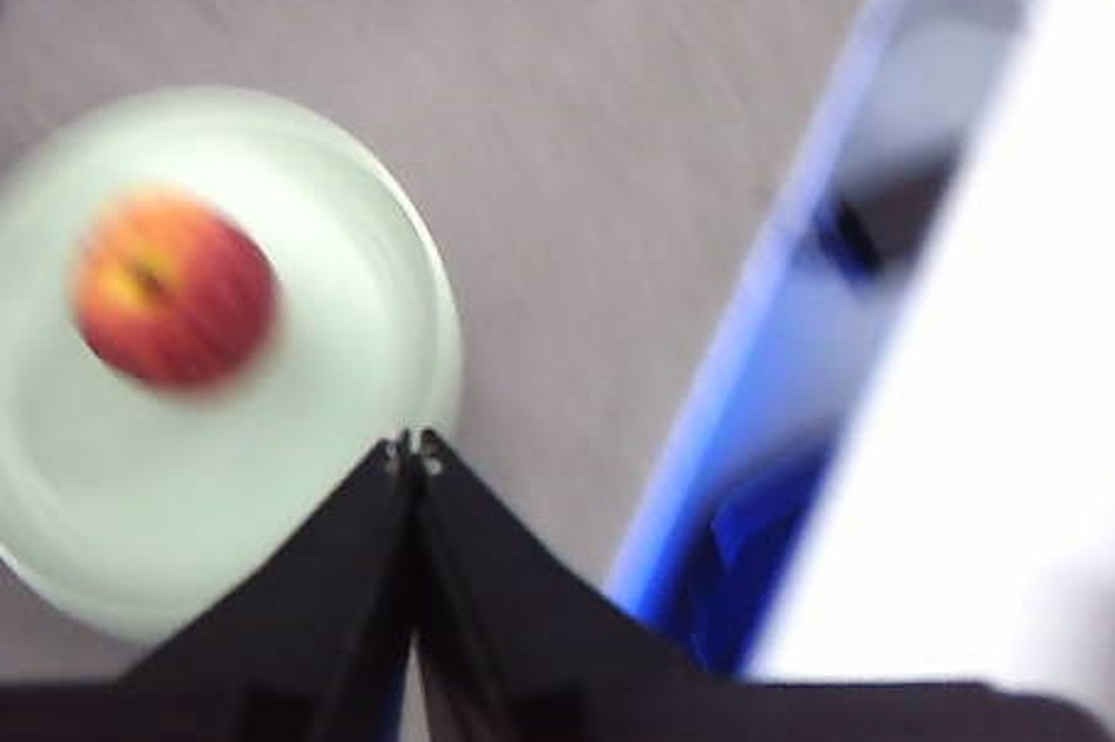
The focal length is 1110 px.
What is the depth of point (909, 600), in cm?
40.2
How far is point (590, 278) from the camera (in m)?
0.437
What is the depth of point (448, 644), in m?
0.098
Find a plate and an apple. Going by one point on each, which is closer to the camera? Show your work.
Plate: at (101, 490), depth: about 42.7 cm
Apple: at (175, 291), depth: about 38.6 cm
Comparison: 38.6 < 42.7
Closer: apple
